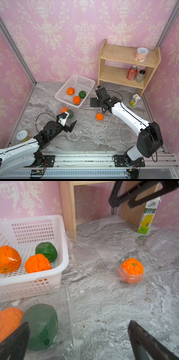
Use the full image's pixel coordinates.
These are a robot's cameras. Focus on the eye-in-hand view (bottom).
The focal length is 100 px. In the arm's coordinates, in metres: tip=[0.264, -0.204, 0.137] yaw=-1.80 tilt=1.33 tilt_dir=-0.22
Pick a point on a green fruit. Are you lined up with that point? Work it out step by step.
Green fruit: at (41, 325)
Going straight down, the gripper lands at: (81, 357)
Error right in the image: about -0.065 m
Error up in the image: about 0.029 m
Image right, in the arm's axes = (cos(yaw), sin(yaw)) = (cos(-1.80), sin(-1.80)) = (-0.227, -0.974)
Image up, in the arm's axes = (-sin(yaw), cos(yaw)) = (0.974, -0.227)
Move = error right * image right + error up * image up = -0.065 * (-0.227, -0.974) + 0.029 * (0.974, -0.227) = (0.043, 0.057) m
New position = tip + move = (0.264, -0.204) + (0.043, 0.057) = (0.307, -0.147) m
Distance to move = sqrt(0.043^2 + 0.057^2) = 0.071 m
Lined up (within 0.02 m)? 0.071 >= 0.02, so no
